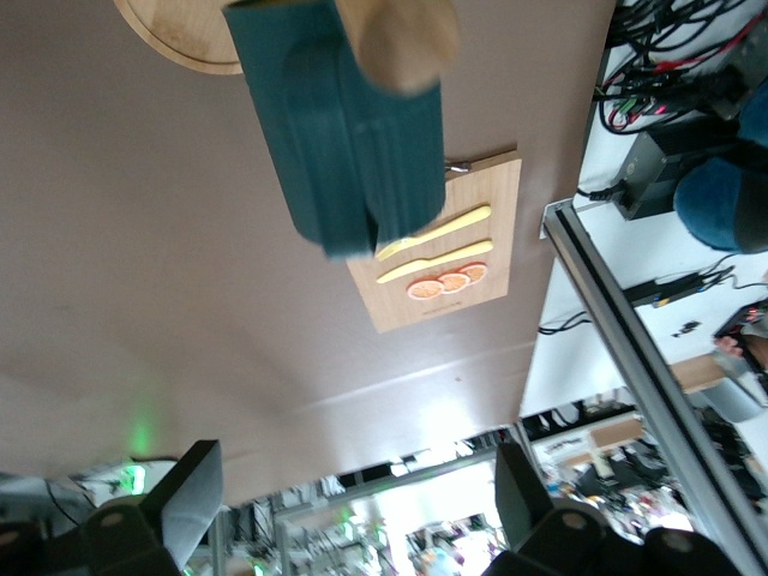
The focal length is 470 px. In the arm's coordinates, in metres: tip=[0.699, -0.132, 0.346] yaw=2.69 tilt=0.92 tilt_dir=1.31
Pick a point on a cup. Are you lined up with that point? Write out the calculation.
Cup: at (401, 43)
Going straight down, the gripper lands at: (254, 4)
Gap right in the picture: about 0.032 m
Gap up in the picture: about 0.115 m (measured in the arm's xy plane; from this camera angle, the point appears below the landing spot)
Picture right, in the arm's axes = (cos(yaw), sin(yaw)) = (cos(2.69), sin(2.69)) = (-0.900, 0.436)
Picture up, in the arm's axes = (-sin(yaw), cos(yaw)) = (-0.436, -0.900)
Move = gap right * picture right + gap up * picture up = 0.032 * (-0.900, 0.436) + 0.115 * (-0.436, -0.900) = (-0.079, -0.090) m
Goal = tip + move = (0.699, -0.132) + (-0.079, -0.090) = (0.620, -0.222) m
Length of the move = sqrt((-0.079)^2 + (-0.090)^2) = 0.120 m
Lined up (within 0.02 m)? 0.120 >= 0.02, so no
